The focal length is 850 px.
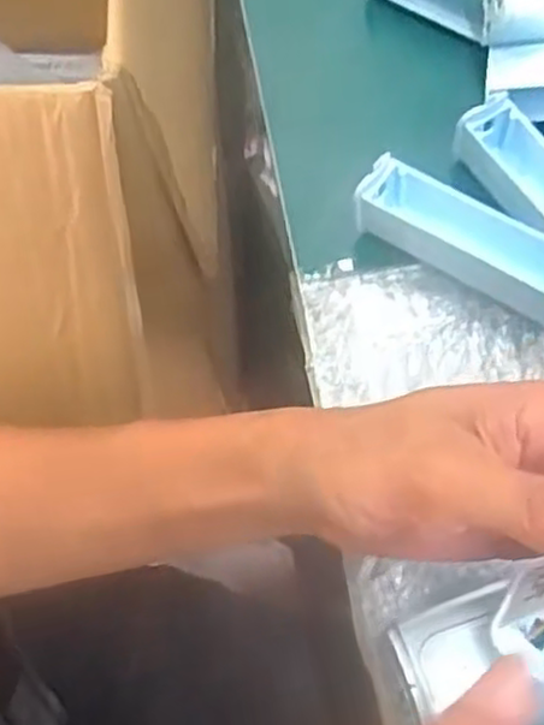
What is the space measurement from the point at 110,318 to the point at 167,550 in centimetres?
10.9

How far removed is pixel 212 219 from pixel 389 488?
0.259 m

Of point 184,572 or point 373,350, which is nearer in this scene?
point 373,350

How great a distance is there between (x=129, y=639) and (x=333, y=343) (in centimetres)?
25.8

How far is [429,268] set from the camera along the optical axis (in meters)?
0.399

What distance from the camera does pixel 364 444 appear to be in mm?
276

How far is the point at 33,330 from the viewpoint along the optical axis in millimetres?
385

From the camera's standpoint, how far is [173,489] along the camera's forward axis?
0.324 m

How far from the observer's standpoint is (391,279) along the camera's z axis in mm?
400

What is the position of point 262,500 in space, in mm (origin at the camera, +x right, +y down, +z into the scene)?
(-3, 51, 308)

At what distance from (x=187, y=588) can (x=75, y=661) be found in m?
0.081

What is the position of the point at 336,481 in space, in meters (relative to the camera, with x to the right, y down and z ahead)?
(0.021, 0.039, 0.273)

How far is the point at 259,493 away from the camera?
309 millimetres

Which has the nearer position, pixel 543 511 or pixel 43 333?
pixel 543 511

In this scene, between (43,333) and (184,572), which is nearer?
(43,333)

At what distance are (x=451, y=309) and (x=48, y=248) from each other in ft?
0.582

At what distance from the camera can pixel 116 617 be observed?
0.533 metres

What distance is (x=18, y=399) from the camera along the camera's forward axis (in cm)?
40.3

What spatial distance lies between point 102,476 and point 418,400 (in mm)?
130

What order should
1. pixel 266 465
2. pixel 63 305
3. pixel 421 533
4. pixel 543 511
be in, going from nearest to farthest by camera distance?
pixel 543 511 < pixel 421 533 < pixel 266 465 < pixel 63 305

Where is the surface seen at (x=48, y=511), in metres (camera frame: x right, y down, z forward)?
(-0.088, 0.060, 0.340)

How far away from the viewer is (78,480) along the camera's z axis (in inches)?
13.28

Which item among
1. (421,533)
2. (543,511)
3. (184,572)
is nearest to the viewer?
(543,511)
